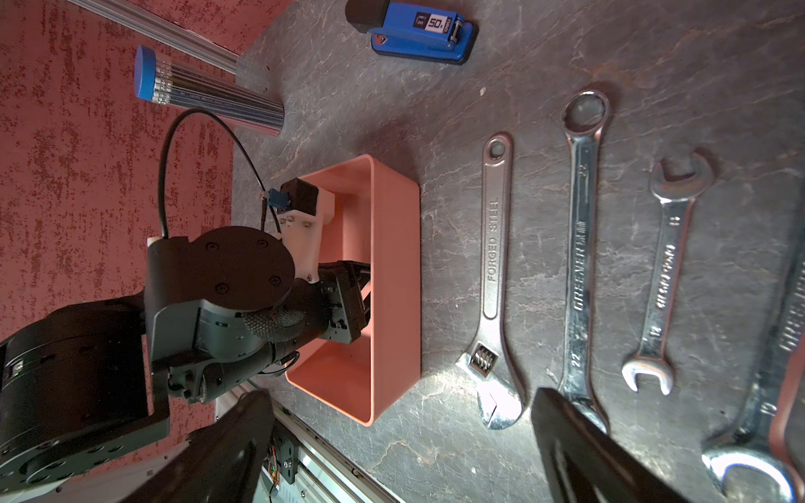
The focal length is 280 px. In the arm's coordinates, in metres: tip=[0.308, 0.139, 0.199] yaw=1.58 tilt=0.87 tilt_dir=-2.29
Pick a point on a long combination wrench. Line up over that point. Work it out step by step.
Long combination wrench: at (585, 116)
Where the gripper would land: (549, 327)
Gap right in the image ≈ 0.031 m
Gap up in the image ≈ 0.157 m
Image right, in the arm's axes = (cos(yaw), sin(yaw)) = (cos(1.58), sin(1.58)) = (-0.009, 1.000)
Image up, in the arm's axes = (-sin(yaw), cos(yaw)) = (-1.000, -0.009)
Move = gap right · image right + gap up · image up = 0.031 · (-0.009, 1.000) + 0.157 · (-1.000, -0.009) = (-0.157, 0.030) m
Goal = tip + move = (0.308, 0.139) + (-0.157, 0.030) = (0.151, 0.169) m
Length of the move = √((-0.157)² + 0.030²) = 0.160 m
Lined up before moving (within 0.02 m)? 0.160 ≥ 0.02, so no
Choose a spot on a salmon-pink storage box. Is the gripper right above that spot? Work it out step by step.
Salmon-pink storage box: at (362, 374)
Where the gripper would land: (549, 327)
Gap right in the image ≈ -0.208 m
Gap up in the image ≈ -0.078 m
Image right, in the arm's axes = (cos(yaw), sin(yaw)) = (cos(1.58), sin(1.58)) = (-0.009, 1.000)
Image up, in the arm's axes = (-sin(yaw), cos(yaw)) = (-1.000, -0.009)
Move = gap right · image right + gap up · image up = -0.208 · (-0.009, 1.000) + (-0.078) · (-1.000, -0.009) = (0.080, -0.207) m
Goal = tip + move = (0.308, 0.139) + (0.080, -0.207) = (0.388, -0.068) m
Length of the move = √(0.080² + (-0.207)²) = 0.222 m
Lined up (within 0.02 m)? 0.222 ≥ 0.02, so no
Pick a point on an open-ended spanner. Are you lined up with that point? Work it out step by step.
Open-ended spanner: at (677, 194)
Where the gripper would land: (549, 327)
Gap right in the image ≈ 0.081 m
Gap up in the image ≈ 0.091 m
Image right, in the arm's axes = (cos(yaw), sin(yaw)) = (cos(1.58), sin(1.58)) = (-0.009, 1.000)
Image up, in the arm's axes = (-sin(yaw), cos(yaw)) = (-1.000, -0.009)
Move = gap right · image right + gap up · image up = 0.081 · (-0.009, 1.000) + 0.091 · (-1.000, -0.009) = (-0.092, 0.080) m
Goal = tip + move = (0.308, 0.139) + (-0.092, 0.080) = (0.216, 0.219) m
Length of the move = √((-0.092)² + 0.080²) = 0.122 m
Lined up (within 0.02 m)? 0.122 ≥ 0.02, so no
